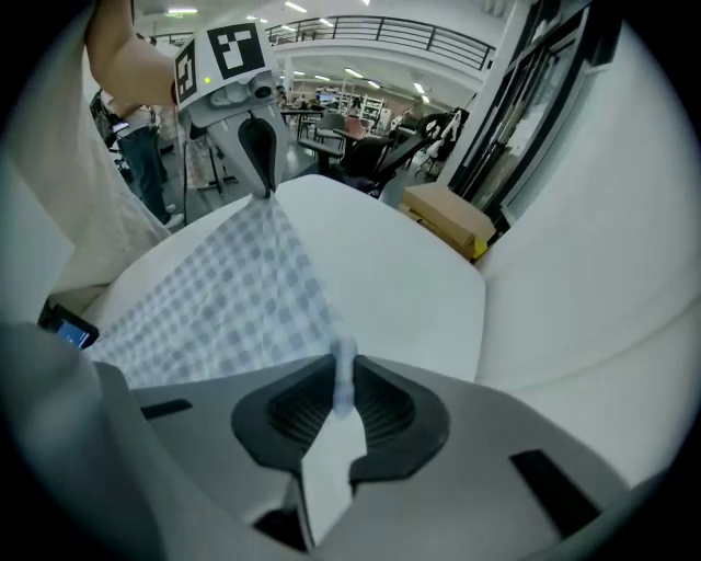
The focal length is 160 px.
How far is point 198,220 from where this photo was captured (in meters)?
0.272

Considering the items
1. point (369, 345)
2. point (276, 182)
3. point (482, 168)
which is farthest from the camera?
point (482, 168)

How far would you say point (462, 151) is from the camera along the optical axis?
2.359 metres

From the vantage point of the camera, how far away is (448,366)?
22.1 cm

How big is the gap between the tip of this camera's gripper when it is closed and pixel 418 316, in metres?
0.203

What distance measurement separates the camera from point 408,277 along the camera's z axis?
0.307 metres

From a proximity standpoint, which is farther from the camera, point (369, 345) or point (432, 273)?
point (432, 273)

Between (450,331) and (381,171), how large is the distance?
0.914 m

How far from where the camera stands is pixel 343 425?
0.148 meters

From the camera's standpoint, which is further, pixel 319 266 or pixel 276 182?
pixel 319 266

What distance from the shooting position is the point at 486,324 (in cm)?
29.9

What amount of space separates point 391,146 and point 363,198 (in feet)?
2.576

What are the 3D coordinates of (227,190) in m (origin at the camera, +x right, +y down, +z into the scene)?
(-1.493, -1.076, 1.656)

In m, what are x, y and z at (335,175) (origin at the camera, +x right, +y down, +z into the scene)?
(-0.043, -0.374, 0.558)

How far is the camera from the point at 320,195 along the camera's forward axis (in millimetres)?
408

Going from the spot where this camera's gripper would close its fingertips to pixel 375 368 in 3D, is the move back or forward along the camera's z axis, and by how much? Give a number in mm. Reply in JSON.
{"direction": "back", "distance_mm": 21}

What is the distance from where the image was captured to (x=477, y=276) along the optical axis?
0.372 metres

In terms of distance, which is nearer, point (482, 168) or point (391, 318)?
point (391, 318)

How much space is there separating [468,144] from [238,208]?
3.947 m

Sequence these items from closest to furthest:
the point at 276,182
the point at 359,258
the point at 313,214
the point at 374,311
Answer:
the point at 276,182
the point at 374,311
the point at 359,258
the point at 313,214

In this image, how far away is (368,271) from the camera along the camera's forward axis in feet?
0.964

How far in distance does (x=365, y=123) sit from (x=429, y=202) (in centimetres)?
506.7

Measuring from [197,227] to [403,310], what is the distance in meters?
0.427

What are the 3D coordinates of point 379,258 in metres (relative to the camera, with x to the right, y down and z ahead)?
(0.064, -0.036, 0.320)

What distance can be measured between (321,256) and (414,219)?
34.8 centimetres

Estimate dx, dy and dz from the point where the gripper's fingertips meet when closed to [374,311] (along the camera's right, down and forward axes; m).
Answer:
(0.048, 0.001, 0.142)

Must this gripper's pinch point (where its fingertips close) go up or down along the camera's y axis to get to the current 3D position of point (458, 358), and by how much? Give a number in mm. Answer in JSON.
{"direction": "down", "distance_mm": 87}
